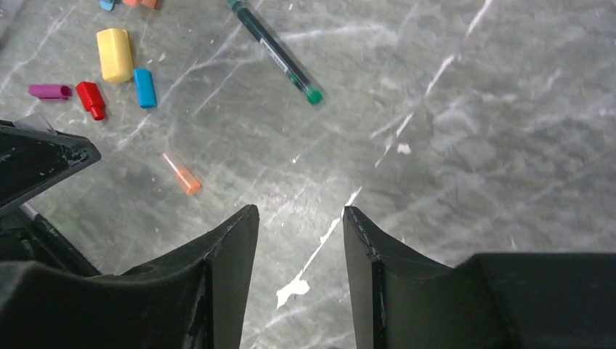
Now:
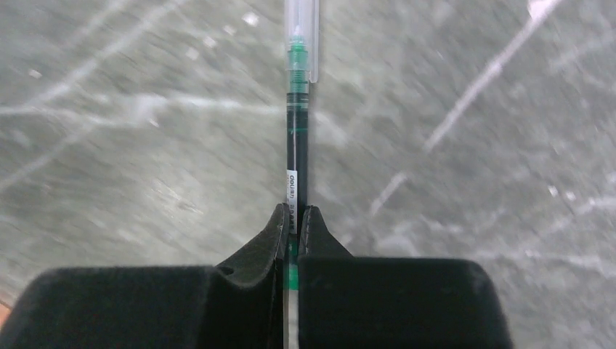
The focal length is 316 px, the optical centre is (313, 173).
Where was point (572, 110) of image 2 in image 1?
out of view
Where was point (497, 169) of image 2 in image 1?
[545, 35]
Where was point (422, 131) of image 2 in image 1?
[461, 18]
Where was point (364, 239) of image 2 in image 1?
[423, 116]
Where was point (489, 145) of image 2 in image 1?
[532, 15]
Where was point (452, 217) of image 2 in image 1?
[503, 86]
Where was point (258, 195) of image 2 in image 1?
[339, 92]
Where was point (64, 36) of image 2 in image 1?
[225, 16]
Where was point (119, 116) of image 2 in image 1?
[253, 56]
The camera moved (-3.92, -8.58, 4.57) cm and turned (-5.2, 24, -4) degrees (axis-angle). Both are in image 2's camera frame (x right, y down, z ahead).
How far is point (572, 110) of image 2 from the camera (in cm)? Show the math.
Same point in image 1: out of view, so can't triangulate
Depth ≈ 15.8 cm
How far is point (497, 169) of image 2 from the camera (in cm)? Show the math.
Same point in image 1: (545, 35)
Lens distortion: small
With the camera's turn undone = (545, 35) rotated by (5.2, -24, 4) degrees = (395, 39)
Parallax in y = 39 - 169 = -130 px
Pixels from centre = 39 - 173 = -134 px
Depth = (focal length × move down - pixels from centre × move ahead) / parallax = (316 × (-8.58) - (-134) × 4.57) / (-130) = (-2711.28 - (-612.38)) / (-130) = -2098.9 / (-130) = 16.1 cm
